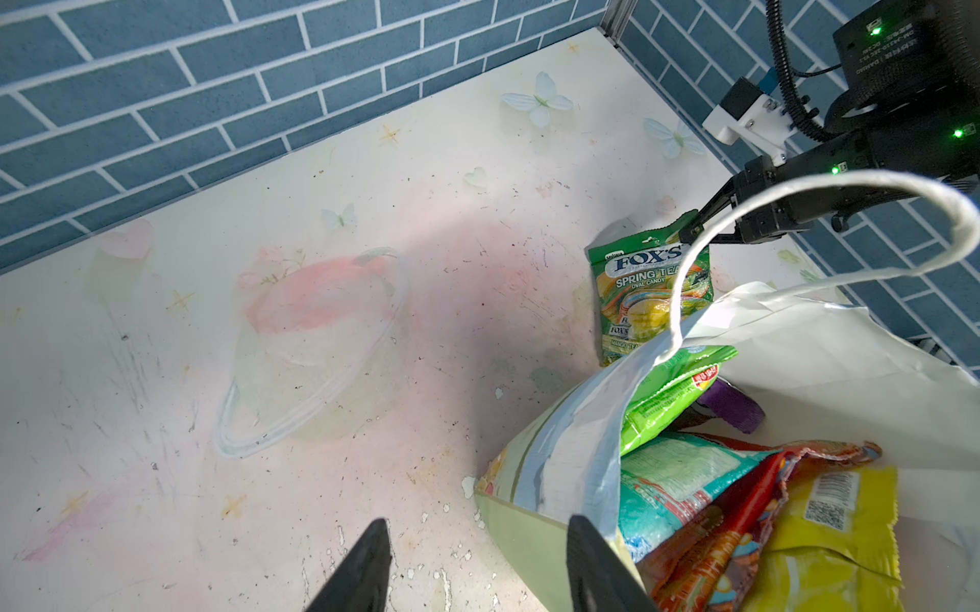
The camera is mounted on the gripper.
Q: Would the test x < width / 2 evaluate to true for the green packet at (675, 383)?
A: no
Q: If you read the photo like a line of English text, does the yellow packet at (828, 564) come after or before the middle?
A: after
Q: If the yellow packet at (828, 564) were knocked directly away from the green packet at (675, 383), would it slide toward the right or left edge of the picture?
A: right
